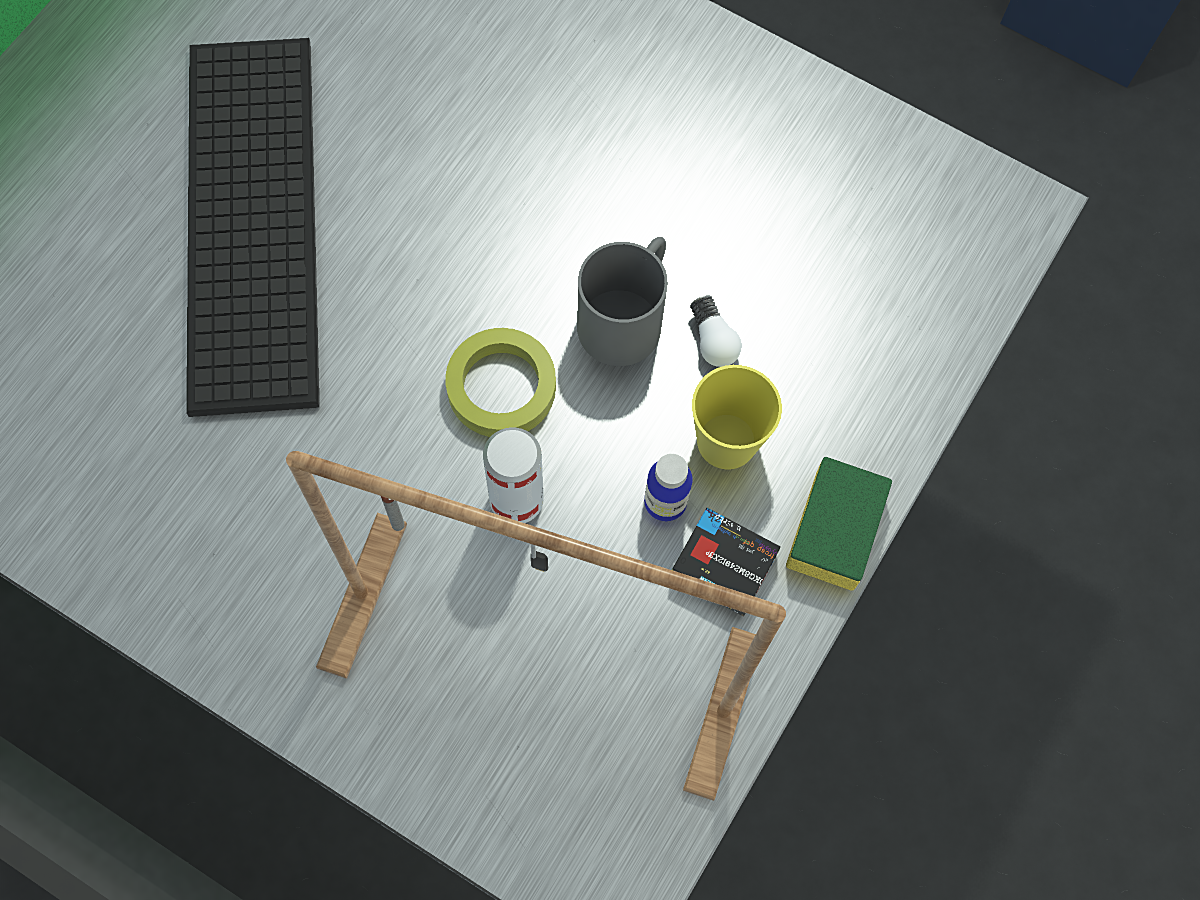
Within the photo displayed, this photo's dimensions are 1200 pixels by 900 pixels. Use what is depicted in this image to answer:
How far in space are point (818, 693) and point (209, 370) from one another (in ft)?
3.570

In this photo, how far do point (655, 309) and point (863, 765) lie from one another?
99.2 centimetres

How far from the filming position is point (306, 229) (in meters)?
1.552

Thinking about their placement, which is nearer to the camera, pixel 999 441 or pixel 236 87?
pixel 236 87

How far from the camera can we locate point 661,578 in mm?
1041

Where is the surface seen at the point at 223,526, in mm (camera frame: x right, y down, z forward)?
(-366, 74, 1454)

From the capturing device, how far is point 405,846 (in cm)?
210.3

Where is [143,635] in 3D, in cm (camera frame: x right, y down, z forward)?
(-43.2, 17.6, 141.5)

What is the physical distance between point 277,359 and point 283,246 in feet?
0.417

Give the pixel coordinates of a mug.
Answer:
(622, 296)

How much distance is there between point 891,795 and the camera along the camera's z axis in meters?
2.142

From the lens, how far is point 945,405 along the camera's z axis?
1514 mm

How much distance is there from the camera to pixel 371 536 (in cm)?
144.1

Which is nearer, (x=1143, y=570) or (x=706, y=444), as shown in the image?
(x=706, y=444)

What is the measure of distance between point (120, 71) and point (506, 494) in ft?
2.236

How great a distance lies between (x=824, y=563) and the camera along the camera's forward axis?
141.1 cm

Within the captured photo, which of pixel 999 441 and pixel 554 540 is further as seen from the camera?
pixel 999 441

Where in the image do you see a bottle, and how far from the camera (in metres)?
[668, 488], 1.392 metres

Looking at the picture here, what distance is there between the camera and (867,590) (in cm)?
224.6
